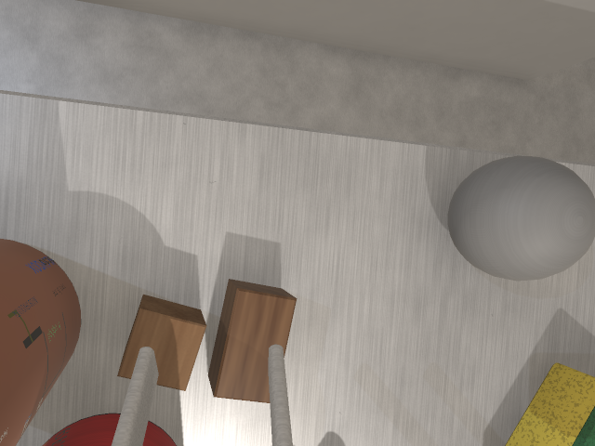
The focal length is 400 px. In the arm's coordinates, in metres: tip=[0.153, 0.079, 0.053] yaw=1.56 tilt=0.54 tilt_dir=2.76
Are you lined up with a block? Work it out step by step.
Block: pixel (167, 340)
Spot straight below the gripper: (189, 286)
Offset right in the picture ≈ -0.012 m
Offset up in the picture ≈ -0.017 m
Picture right, in the arm's axes = (cos(yaw), sin(yaw)) = (cos(1.56), sin(1.56)) = (0.011, 1.000)
Picture up, in the arm's axes = (-sin(yaw), cos(yaw)) = (-1.000, 0.011)
Move = offset right * picture right + offset up * picture up = -0.012 * (0.011, 1.000) + (-0.017) * (-1.000, 0.011) = (0.017, -0.012) m
New position = tip + move = (0.153, 0.079) + (0.017, -0.012) = (0.170, 0.067) m
Length of the move = sqrt(0.017^2 + (-0.012)^2) = 0.021 m
Lined up (within 0.02 m)? 0.021 >= 0.02, so no
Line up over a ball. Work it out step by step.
Ball: pixel (522, 217)
Spot straight below the gripper: (189, 286)
Offset right in the picture ≈ 0.140 m
Offset up in the picture ≈ 0.032 m
Picture right, in the arm's axes = (cos(yaw), sin(yaw)) = (cos(1.56), sin(1.56)) = (0.011, 1.000)
Picture up, in the arm's axes = (-sin(yaw), cos(yaw)) = (-1.000, 0.011)
Move = offset right * picture right + offset up * picture up = 0.140 * (0.011, 1.000) + 0.032 * (-1.000, 0.011) = (-0.030, 0.140) m
New position = tip + move = (0.153, 0.079) + (-0.030, 0.140) = (0.123, 0.219) m
Length of the move = sqrt((-0.030)^2 + 0.140^2) = 0.143 m
Lined up before moving (within 0.02 m)? 0.143 >= 0.02, so no
